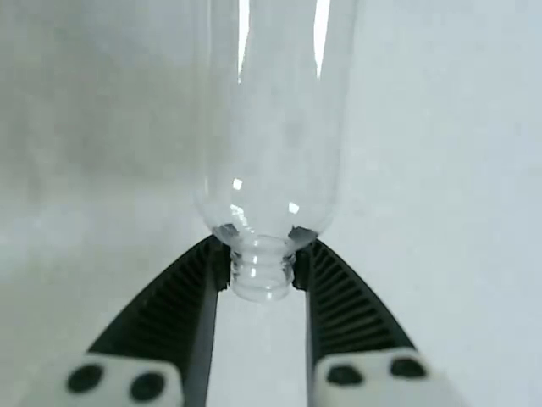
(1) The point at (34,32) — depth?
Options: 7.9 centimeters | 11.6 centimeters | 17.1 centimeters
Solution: 11.6 centimeters
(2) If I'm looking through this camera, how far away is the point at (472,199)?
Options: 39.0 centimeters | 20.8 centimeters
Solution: 20.8 centimeters
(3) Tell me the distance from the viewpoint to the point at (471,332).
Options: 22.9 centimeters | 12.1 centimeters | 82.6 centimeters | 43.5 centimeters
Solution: 22.9 centimeters
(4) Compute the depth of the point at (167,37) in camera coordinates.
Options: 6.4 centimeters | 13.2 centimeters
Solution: 13.2 centimeters
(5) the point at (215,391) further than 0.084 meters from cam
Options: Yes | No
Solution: Yes
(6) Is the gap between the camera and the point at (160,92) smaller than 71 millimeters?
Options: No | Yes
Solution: No
